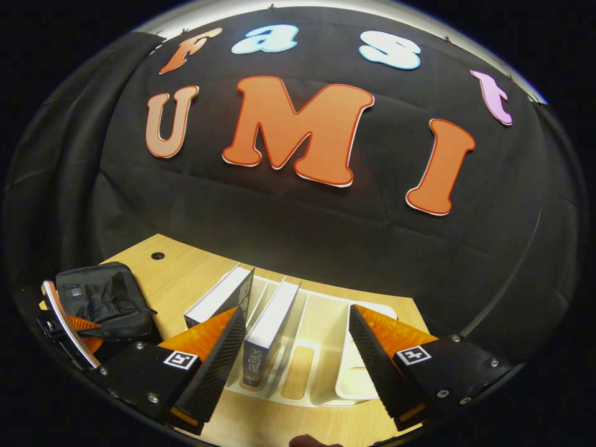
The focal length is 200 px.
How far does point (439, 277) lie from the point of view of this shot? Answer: approximately 0.532 m
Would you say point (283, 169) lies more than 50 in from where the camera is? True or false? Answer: false
